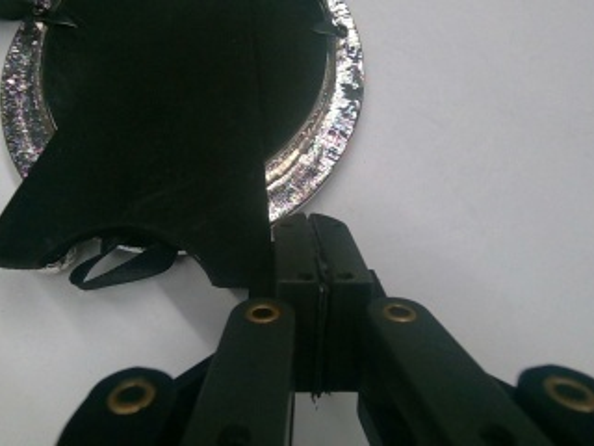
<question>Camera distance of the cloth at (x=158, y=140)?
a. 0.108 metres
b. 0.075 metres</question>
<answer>a</answer>
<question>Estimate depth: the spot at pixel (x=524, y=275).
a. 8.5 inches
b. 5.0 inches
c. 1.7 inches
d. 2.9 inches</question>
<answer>b</answer>
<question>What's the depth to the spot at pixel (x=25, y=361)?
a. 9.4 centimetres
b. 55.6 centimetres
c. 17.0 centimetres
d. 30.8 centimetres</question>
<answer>a</answer>
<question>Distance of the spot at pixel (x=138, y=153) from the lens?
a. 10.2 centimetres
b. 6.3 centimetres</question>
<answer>a</answer>
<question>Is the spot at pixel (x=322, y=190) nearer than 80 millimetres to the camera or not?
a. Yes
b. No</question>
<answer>b</answer>
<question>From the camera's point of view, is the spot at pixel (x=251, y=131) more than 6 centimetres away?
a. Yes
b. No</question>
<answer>a</answer>
